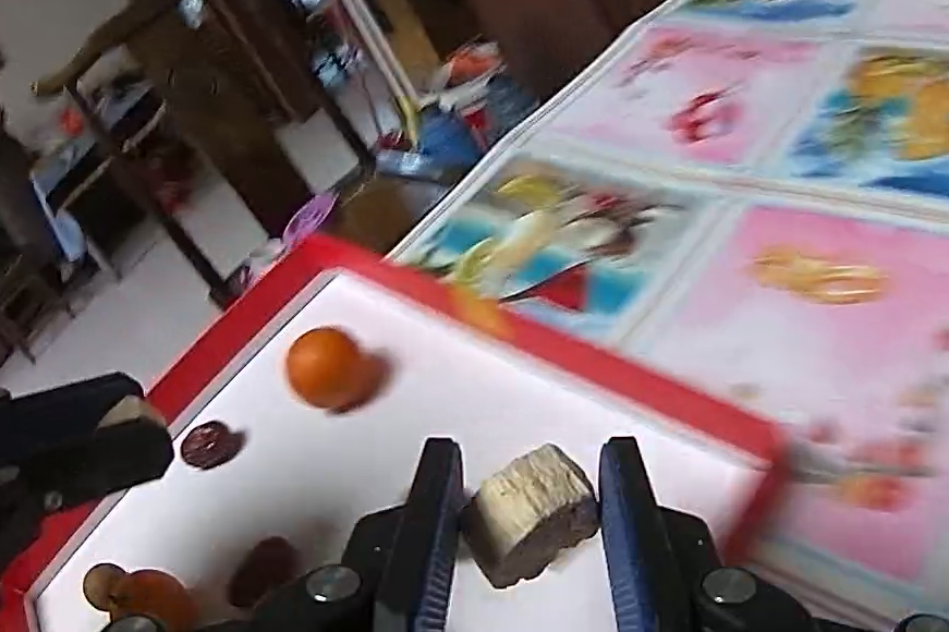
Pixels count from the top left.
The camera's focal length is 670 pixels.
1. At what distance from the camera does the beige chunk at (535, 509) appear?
Its depth is about 110 mm.
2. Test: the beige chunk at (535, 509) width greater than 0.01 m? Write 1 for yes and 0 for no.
1
